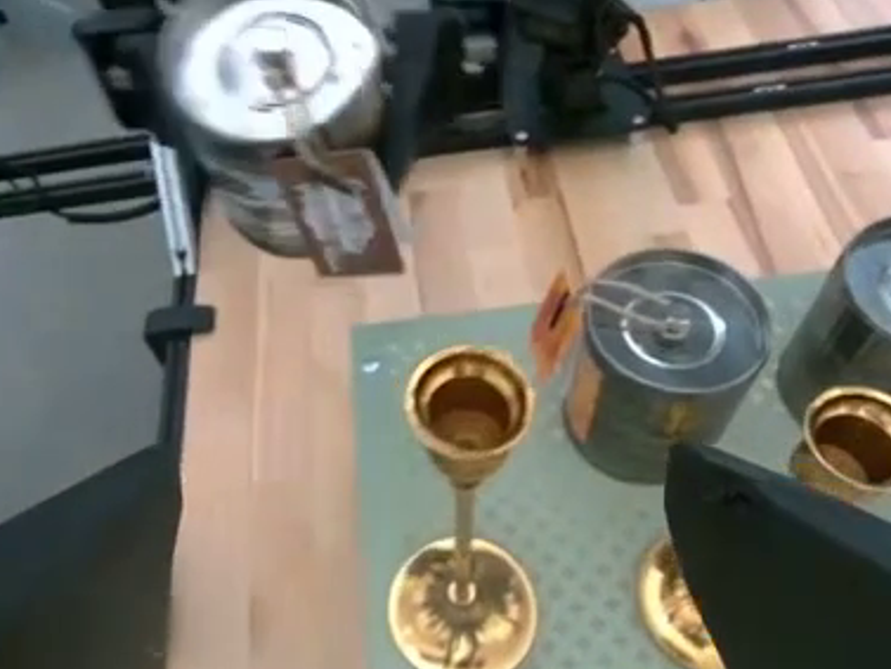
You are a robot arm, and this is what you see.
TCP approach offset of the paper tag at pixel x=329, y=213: 18.7 cm.
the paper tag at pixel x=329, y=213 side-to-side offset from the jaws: Left: 2.1 cm.
